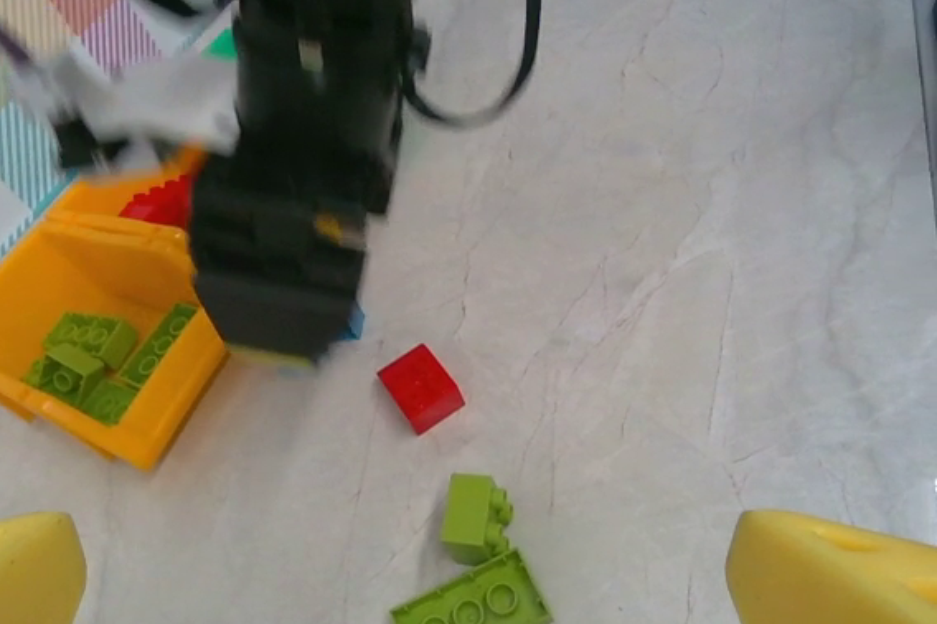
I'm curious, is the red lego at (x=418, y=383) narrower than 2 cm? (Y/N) N
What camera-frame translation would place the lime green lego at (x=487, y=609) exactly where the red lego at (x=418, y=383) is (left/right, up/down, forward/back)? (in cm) Left: 2.8 cm; up: 8.8 cm; forward: 7.1 cm
